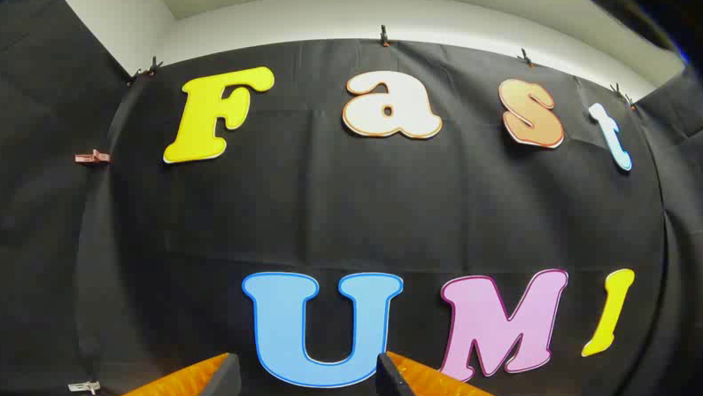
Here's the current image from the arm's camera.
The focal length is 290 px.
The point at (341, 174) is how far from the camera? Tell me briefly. The point at (341, 174) sits about 0.525m away.
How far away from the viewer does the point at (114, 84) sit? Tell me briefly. It's about 0.586m away.
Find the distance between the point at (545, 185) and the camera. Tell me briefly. Approximately 0.515m.
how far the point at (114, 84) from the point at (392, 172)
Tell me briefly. Around 0.879m, point to point.
